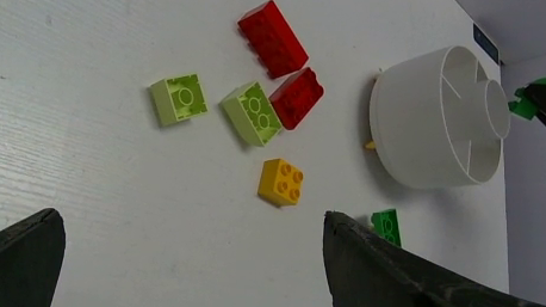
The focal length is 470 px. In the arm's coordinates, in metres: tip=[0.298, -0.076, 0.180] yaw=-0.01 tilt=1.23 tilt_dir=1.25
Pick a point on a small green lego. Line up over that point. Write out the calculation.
Small green lego: pixel (247, 105)
Where the gripper would land: (12, 245)
Offset right in the picture ~ 0.168 m
Offset up in the picture ~ 0.121 m
Picture right, in the arm's axes = (cos(yaw), sin(yaw)) = (cos(-0.01), sin(-0.01)) = (1.000, -0.010)
Picture up, in the arm's axes = (-sin(yaw), cos(yaw)) = (0.010, 1.000)
Move = offset right * picture right + offset up * picture up = 0.168 * (1.000, -0.010) + 0.121 * (0.010, 1.000) = (0.169, 0.119) m
New position = tip + move = (0.298, -0.076) + (0.169, 0.119) = (0.467, 0.043) m
Length of the move = sqrt(0.169**2 + 0.119**2) = 0.207 m
Lined up before moving (within 0.02 m)? 0.207 >= 0.02, so no
